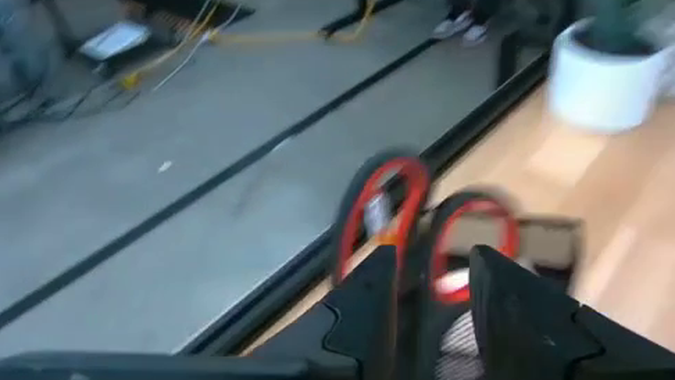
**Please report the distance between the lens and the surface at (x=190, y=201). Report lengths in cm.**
179.1 centimetres.

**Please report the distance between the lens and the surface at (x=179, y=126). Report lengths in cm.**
223.6 centimetres.

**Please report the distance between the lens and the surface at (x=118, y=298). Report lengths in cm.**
149.8 centimetres.

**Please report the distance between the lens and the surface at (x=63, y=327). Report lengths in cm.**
144.6 centimetres.

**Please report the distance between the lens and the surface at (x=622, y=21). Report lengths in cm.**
37.8 centimetres.

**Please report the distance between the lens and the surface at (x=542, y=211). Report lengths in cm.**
35.4 centimetres.

